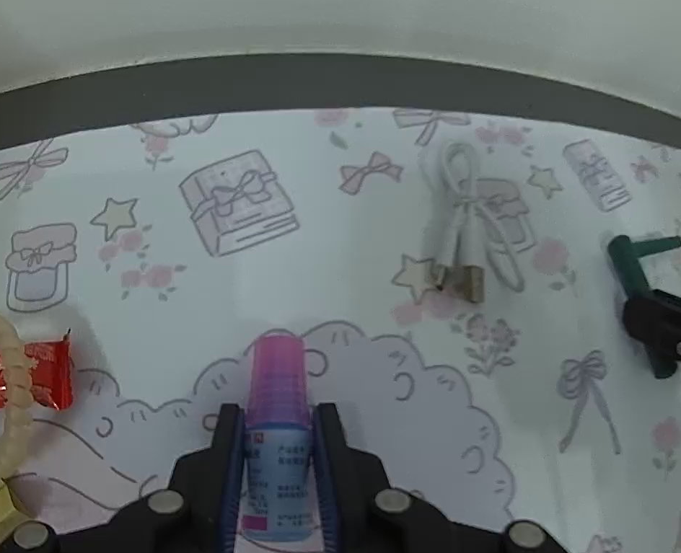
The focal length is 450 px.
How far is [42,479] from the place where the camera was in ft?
0.358

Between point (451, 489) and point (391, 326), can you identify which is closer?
point (451, 489)

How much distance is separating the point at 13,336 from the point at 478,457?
0.511 ft

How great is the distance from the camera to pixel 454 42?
0.713 feet

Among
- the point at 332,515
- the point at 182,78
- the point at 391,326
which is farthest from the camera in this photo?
the point at 182,78

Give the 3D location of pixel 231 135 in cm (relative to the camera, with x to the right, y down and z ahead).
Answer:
(-4.5, -6.1, 17.7)

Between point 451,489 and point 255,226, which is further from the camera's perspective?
point 255,226

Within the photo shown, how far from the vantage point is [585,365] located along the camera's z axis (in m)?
0.159

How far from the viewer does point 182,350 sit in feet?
0.449

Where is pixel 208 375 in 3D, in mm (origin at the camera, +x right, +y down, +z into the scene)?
(-42, 32, 135)

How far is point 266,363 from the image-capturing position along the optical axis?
0.125 metres

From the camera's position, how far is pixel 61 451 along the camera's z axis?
11.5 centimetres

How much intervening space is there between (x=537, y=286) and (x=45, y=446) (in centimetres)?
19.4

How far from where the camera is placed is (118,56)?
0.186m

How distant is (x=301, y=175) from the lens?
0.569 ft

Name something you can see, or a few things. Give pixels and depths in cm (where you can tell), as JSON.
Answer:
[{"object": "red candy wrapper", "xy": [48, 378], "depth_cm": 11.1}, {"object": "small bottle", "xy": [279, 367], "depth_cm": 12.3}, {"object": "white USB cable", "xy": [467, 230]}]

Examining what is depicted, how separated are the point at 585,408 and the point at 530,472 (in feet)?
0.120

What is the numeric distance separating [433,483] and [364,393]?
3.8cm
